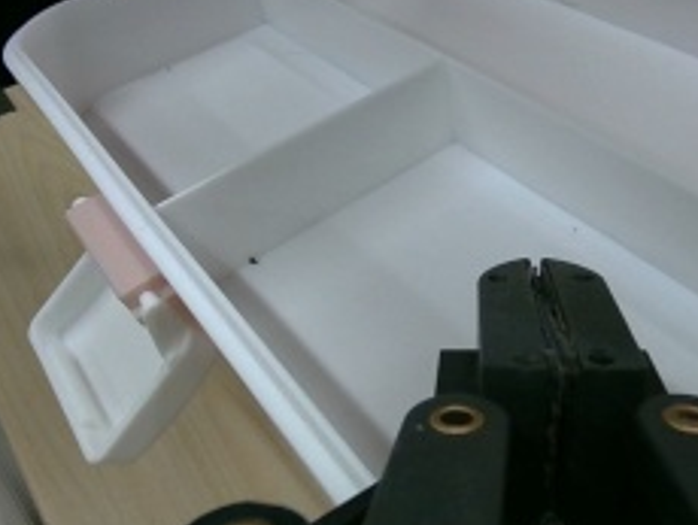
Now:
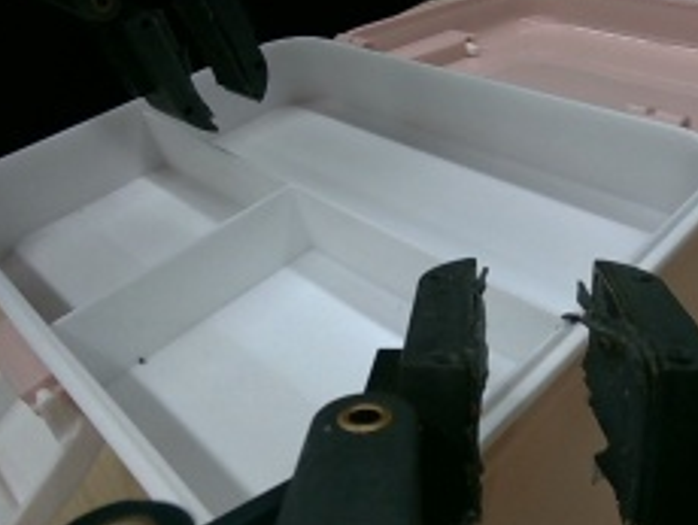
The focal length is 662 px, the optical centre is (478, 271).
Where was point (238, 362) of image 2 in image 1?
[372, 276]
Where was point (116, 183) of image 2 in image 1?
[211, 40]
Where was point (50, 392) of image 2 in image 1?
[156, 297]
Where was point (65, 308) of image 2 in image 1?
[163, 187]
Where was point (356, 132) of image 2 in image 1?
[494, 6]
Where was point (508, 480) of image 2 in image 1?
out of view
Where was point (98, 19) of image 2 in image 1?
out of view
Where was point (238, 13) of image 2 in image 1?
out of view
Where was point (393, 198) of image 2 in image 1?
[548, 91]
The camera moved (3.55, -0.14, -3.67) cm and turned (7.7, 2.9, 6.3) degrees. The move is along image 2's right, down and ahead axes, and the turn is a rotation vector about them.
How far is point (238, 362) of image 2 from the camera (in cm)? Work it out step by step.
In image 1: (372, 276)
Lens distortion: small
Without the rotation = (372, 276) rotated by (-7.7, -2.9, -6.3) degrees = (342, 380)
Shift in x = 342 - 238 = 104 px
Pixels from centre = 342 - 478 = -136 px
Depth = (focal length * move right - pixels from centre * move ahead) / shift = (662 * 3.55 - (-136) * (-3.67)) / 104 = (2350.1 - 499.12) / 104 = 1850.98 / 104 = 17.8 cm
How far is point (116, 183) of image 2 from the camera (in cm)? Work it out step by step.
In image 1: (211, 40)
Lens distortion: small
Without the rotation = (211, 40) rotated by (-7.7, -2.9, -6.3) degrees = (162, 163)
Shift in x = 162 - 116 = 46 px
Pixels from centre = 162 - 478 = -316 px
Depth = (focal length * move right - pixels from centre * move ahead) / shift = (662 * 3.55 - (-316) * (-3.67)) / 46 = (2350.1 - 1159.72) / 46 = 1190.38 / 46 = 25.9 cm
